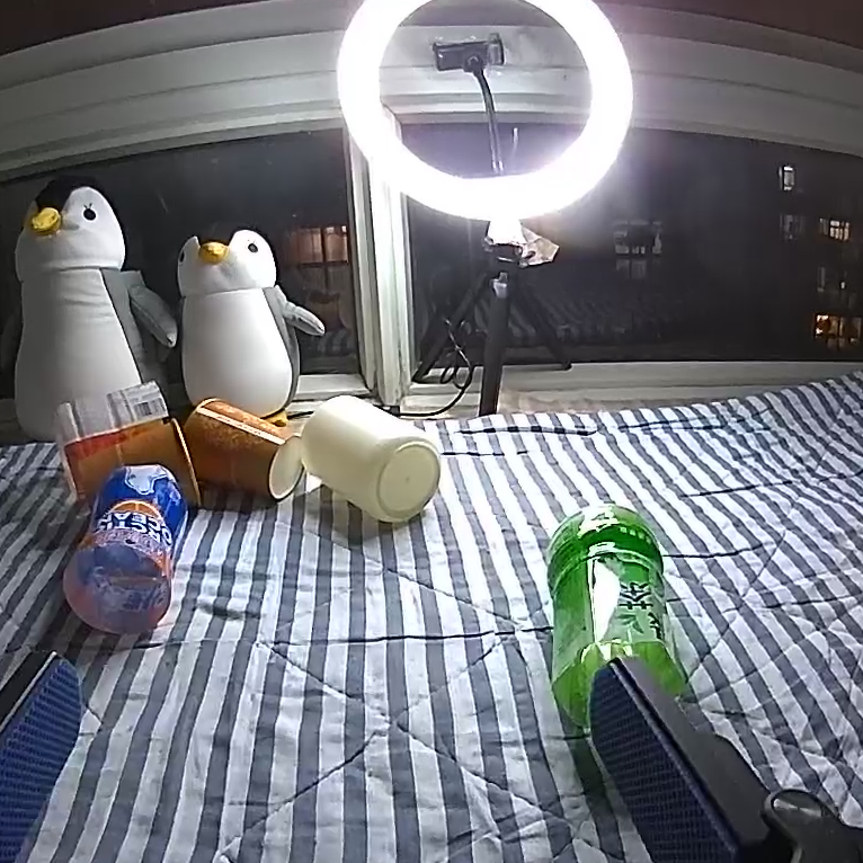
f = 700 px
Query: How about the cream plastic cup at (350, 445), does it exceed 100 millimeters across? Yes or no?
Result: No
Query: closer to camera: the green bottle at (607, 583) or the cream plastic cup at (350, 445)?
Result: green bottle
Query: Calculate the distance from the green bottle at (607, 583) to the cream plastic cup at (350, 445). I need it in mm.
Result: 233
